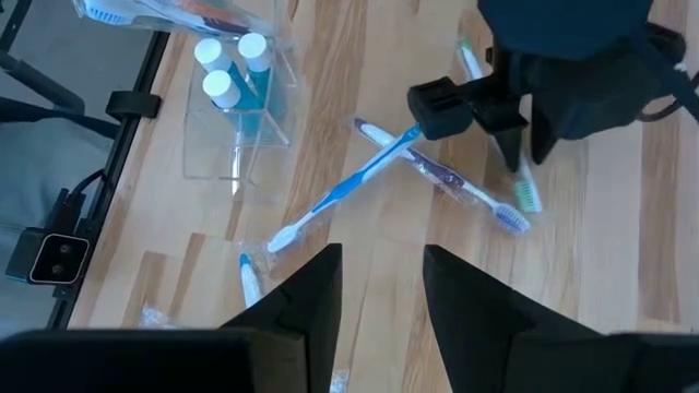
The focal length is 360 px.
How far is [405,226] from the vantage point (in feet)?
1.060

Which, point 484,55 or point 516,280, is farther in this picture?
point 484,55

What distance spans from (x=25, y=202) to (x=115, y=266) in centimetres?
41.9

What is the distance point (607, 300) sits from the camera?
0.948ft

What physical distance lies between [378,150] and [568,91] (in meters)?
0.175

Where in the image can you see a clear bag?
(164, 13)

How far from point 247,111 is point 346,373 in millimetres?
234

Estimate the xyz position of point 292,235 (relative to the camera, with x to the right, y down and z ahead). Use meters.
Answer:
(-0.051, 0.033, 0.318)

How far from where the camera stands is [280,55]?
1.169 feet

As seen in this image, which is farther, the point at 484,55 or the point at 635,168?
the point at 484,55

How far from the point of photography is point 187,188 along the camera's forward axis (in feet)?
1.176

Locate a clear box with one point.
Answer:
(273, 120)

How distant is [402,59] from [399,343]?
0.274 metres

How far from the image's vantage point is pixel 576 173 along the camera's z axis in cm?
31.6

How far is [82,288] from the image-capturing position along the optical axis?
0.345m

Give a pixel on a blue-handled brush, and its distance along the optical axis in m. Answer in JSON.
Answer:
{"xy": [350, 179], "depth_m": 0.320}

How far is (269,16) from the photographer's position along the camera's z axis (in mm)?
395

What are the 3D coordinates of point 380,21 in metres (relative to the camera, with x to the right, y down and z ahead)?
(0.033, -0.189, 0.378)

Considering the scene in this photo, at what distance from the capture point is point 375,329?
0.305 meters

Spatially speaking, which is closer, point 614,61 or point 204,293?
point 614,61
